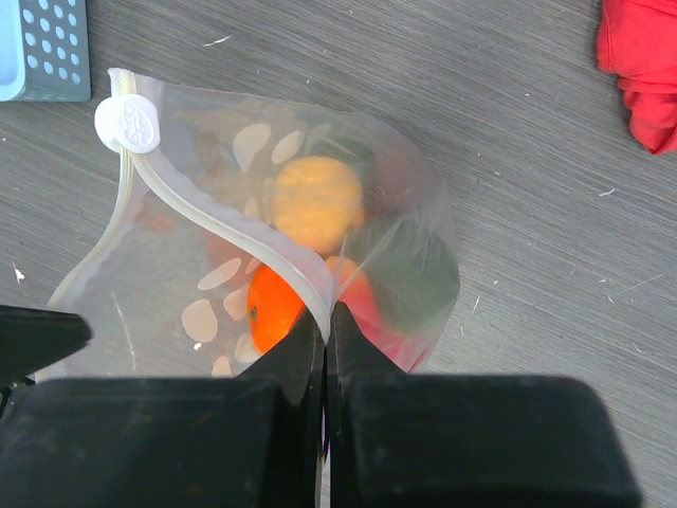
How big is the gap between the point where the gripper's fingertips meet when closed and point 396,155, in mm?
227

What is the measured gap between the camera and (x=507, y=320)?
360 millimetres

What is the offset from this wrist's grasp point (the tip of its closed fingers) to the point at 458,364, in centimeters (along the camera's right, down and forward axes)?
(11.5, 7.7, 22.2)

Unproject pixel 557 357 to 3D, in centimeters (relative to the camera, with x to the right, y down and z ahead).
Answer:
(19.7, 8.6, 36.2)

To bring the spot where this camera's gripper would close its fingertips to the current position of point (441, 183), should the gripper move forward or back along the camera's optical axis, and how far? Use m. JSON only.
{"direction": "forward", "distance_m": 0.197}

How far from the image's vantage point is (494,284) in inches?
14.03

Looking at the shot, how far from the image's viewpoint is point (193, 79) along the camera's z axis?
35.2 cm

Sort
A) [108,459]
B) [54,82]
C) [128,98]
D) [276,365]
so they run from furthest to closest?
[54,82]
[128,98]
[276,365]
[108,459]

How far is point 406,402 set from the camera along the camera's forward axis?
0.109ft

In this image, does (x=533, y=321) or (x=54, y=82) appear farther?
(x=533, y=321)

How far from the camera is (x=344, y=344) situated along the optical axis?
0.10 m

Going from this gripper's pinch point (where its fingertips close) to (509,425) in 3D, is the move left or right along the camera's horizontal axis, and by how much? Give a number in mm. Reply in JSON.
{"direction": "right", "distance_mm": 16}

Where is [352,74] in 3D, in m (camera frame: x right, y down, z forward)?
(0.016, -0.151, 0.338)

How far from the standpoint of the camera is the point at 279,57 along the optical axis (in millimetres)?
342

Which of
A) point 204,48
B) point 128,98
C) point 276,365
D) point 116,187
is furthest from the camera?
point 116,187

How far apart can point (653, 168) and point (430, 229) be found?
0.18 meters

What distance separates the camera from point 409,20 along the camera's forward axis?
0.33 meters

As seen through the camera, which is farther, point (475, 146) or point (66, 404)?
point (475, 146)

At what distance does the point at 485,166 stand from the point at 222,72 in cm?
23.3

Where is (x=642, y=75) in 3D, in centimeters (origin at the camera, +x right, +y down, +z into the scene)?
(22.0, -13.0, 29.2)

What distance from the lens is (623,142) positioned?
12.86 inches

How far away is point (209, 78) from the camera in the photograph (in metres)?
0.35

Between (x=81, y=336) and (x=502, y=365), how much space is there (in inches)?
13.01

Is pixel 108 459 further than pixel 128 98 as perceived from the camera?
No

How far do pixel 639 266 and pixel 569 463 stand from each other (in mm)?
392

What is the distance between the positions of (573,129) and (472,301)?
0.16 metres

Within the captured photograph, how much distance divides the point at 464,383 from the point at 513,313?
358 millimetres
